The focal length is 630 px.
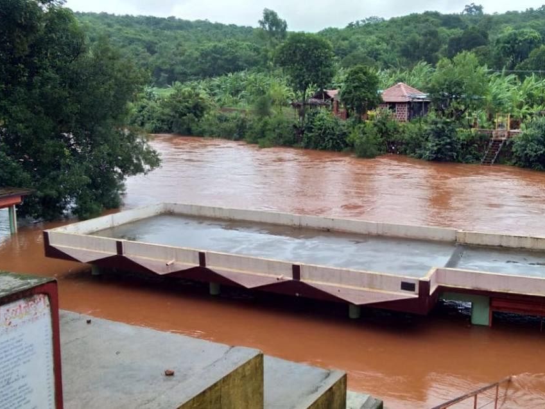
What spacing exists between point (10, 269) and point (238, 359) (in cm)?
1177

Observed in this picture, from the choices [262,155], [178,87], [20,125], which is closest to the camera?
[20,125]

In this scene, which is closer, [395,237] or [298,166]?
[395,237]

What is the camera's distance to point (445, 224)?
19.3 meters

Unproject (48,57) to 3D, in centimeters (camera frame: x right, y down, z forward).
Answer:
(-678, -446, 1947)

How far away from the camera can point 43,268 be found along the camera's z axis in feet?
49.7

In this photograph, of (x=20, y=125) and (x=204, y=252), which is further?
(x=20, y=125)

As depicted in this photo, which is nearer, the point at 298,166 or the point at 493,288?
the point at 493,288

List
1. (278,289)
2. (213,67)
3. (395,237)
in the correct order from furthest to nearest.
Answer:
(213,67) > (395,237) > (278,289)

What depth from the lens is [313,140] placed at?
129ft

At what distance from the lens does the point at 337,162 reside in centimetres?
3379

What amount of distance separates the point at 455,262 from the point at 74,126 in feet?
43.4

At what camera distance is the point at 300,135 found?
4037 cm

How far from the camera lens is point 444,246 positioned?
12.9 metres

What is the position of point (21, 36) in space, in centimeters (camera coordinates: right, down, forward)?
(-712, -477, 1830)

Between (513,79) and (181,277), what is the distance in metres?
39.4

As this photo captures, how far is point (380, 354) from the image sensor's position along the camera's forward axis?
10.0m

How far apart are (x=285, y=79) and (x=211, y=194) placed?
31.4m

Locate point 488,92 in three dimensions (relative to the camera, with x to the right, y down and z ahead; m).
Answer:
(12.82, -6.64, 36.62)

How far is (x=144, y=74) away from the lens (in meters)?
20.7

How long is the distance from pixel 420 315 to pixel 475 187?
16.2m

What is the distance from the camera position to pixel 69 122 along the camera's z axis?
19842 millimetres

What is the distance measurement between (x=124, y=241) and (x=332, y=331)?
14.9 feet
